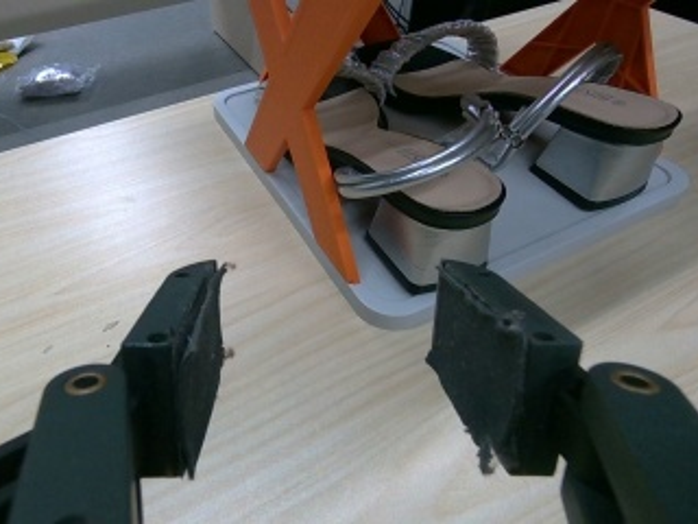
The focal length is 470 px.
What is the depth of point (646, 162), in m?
0.27
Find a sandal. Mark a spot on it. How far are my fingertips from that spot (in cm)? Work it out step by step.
Where the fingertips would meet: pixel (330, 293), depth ≈ 11.4 cm
Sandal: pixel (603, 149), depth ≈ 26.3 cm
Forward = object depth − fingertip depth = 26.3 − 11.4 = 14.9 cm
Right of the fingertips ≈ 16.6 cm
Down from the fingertips ≈ -7.0 cm
Total distance = √(forward² + right² + down²) = √(14.9² + 16.6² + (-7.0)²) = 23.4 cm
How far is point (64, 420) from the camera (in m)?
0.06
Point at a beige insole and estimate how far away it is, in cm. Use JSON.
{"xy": [465, 191], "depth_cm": 21.9}
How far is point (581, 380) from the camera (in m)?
0.07
